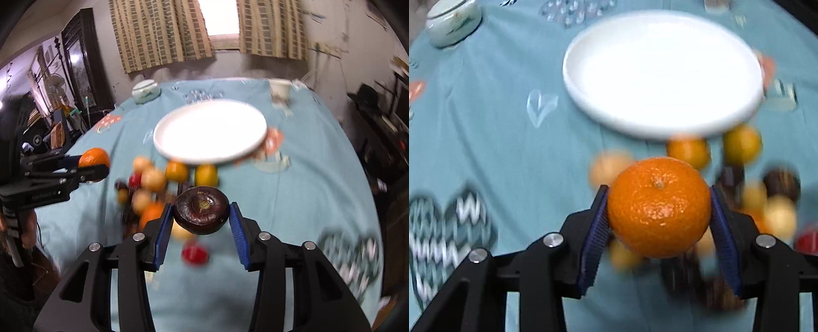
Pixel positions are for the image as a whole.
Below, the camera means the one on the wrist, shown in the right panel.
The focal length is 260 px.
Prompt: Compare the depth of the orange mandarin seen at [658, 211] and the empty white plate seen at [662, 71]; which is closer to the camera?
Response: the orange mandarin

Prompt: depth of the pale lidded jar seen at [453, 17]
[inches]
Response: approximately 15.6in

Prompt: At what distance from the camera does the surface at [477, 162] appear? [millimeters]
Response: approximately 276mm

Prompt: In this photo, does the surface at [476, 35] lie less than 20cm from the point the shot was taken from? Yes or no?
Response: no

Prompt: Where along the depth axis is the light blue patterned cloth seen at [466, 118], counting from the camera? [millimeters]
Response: approximately 314mm

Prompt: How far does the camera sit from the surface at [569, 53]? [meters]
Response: approximately 0.318m

